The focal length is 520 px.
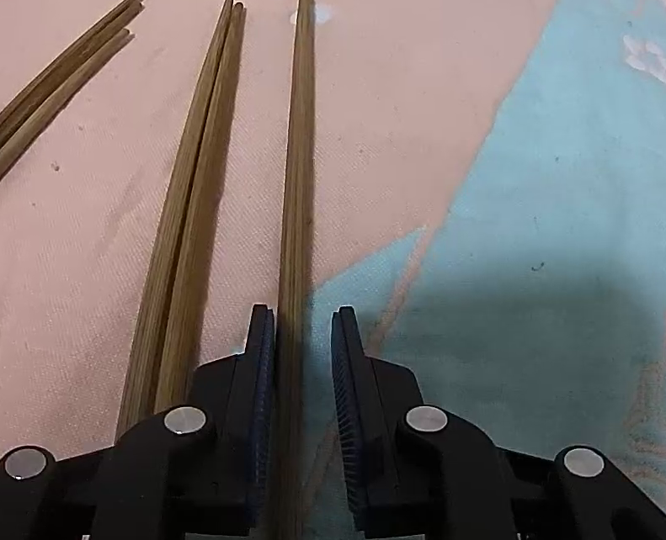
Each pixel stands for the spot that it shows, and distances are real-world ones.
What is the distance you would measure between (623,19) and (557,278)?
7.45 inches

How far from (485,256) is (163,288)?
0.091m

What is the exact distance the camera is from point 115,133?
0.580ft

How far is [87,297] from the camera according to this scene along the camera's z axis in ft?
0.453

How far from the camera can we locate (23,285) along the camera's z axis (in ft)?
0.458

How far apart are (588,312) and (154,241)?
0.416 feet

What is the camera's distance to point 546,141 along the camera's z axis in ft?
0.569

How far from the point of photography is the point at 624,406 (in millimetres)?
119

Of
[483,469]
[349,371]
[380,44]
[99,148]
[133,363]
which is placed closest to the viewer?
[483,469]

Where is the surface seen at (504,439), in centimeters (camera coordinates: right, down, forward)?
(4.2, 4.2, 11.7)

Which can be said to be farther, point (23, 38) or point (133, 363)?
point (23, 38)

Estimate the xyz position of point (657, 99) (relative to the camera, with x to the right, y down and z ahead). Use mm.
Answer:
(147, -70, 190)

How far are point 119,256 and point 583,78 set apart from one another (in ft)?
0.648

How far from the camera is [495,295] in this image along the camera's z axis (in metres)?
0.139

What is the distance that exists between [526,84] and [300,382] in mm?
150

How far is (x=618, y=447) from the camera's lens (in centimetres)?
11.3

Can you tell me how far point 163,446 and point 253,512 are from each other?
0.016m

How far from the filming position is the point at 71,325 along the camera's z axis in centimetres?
13.3

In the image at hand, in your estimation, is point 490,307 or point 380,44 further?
point 380,44

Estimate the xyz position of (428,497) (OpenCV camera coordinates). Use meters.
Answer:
(0.014, 0.033, 0.068)

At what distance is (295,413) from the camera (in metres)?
0.121

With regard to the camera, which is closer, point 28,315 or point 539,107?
point 28,315

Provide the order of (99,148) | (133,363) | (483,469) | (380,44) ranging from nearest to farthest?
(483,469)
(133,363)
(99,148)
(380,44)
